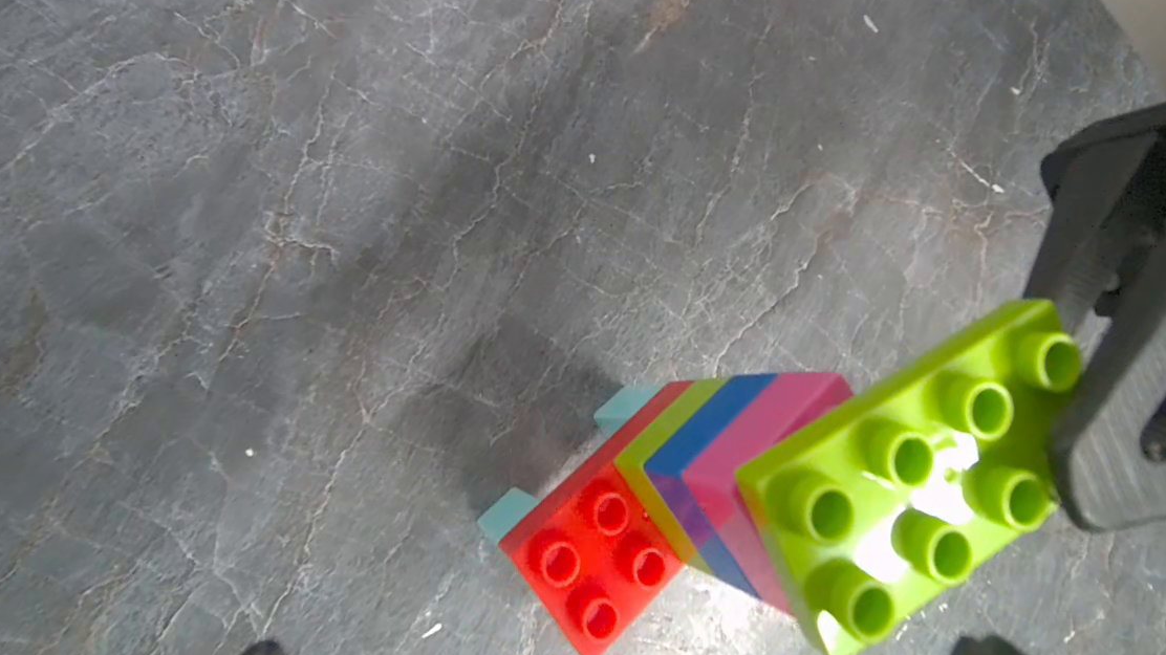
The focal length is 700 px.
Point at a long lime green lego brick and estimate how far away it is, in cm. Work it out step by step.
Pixel: (906, 476)
Endpoints: (778, 573), (1068, 394)
Span in pixels = √((1068 − 778)² + (573 − 394)²) = 341 px
Real span ≈ 5.9 cm
Distance from the camera = focal length × real span / span in pixels = 700 × 5.9 / 341 = 12.1 cm
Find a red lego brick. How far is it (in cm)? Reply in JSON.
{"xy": [591, 554], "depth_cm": 17.0}
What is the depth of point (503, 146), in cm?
23.9
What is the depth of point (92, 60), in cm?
20.1
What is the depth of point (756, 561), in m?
0.128
